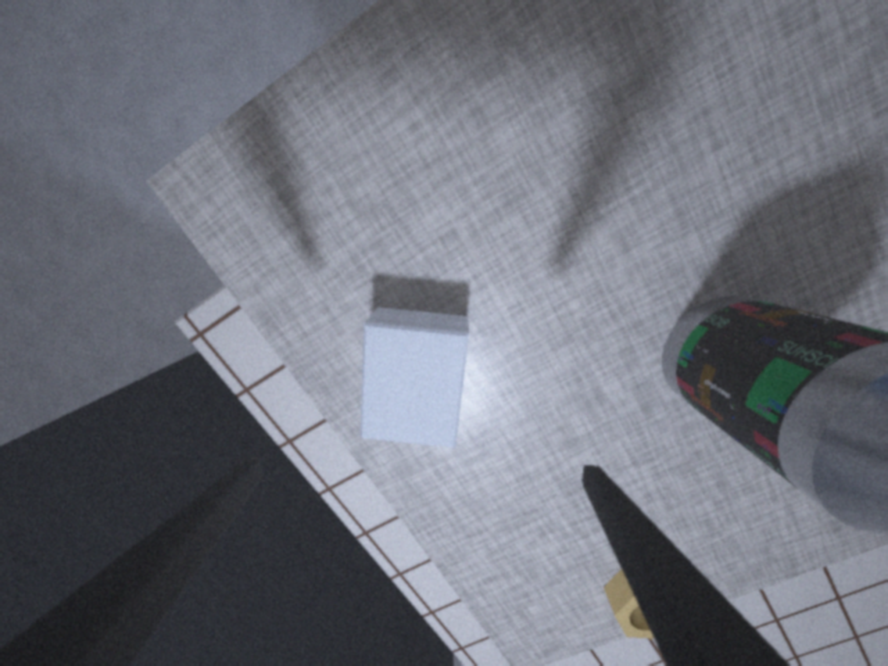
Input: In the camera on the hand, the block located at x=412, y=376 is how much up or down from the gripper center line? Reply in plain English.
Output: In the wrist view, the vertical jog that puts the tool tip in line with the block located at x=412, y=376 is 0.6 cm up.
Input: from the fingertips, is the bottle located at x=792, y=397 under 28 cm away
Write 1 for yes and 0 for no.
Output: 1
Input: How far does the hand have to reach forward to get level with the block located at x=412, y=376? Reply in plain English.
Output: Projected onto the approach axis, the distance from the fingertips to the block located at x=412, y=376 comes to 6.6 cm.
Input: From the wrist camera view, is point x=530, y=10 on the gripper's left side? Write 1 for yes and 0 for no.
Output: 0
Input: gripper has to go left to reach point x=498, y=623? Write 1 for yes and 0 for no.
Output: 0
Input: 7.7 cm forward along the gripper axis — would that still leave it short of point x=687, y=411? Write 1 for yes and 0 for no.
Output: 1
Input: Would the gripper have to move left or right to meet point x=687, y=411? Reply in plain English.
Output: Relative to the end effector, point x=687, y=411 falls on the right.
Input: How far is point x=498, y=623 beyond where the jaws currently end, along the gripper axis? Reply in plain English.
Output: Counting only the direction the gripper points, point x=498, y=623 is ahead of the jaw tips by 10.3 cm.
